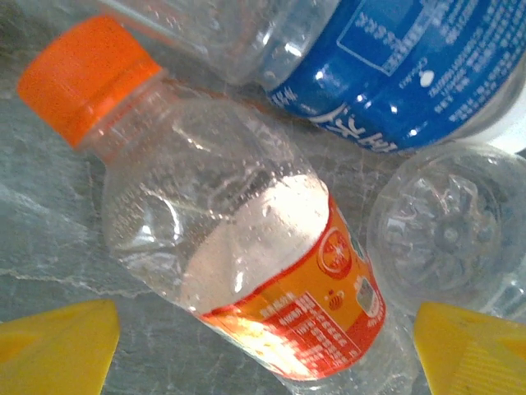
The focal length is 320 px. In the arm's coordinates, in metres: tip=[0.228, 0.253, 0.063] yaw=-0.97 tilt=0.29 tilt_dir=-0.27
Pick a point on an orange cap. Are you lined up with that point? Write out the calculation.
Orange cap: at (88, 70)
Going straight down, the gripper lands at: (267, 315)
Error right in the picture ≈ -0.040 m
Error up in the picture ≈ 0.067 m
Picture right, in the arm's axes = (cos(yaw), sin(yaw)) = (cos(-0.97), sin(-0.97)) = (0.565, -0.825)
Picture up, in the arm's axes = (-sin(yaw), cos(yaw)) = (0.825, 0.565)
Move = error right × picture right + error up × picture up = -0.040 × (0.565, -0.825) + 0.067 × (0.825, 0.565) = (0.033, 0.071) m
Target = tip + move = (0.228, 0.253) + (0.033, 0.071) = (0.261, 0.324) m
Distance to move = √(0.033² + 0.071²) = 0.078 m
Lined up (within 0.02 m)? 0.078 ≥ 0.02, so no
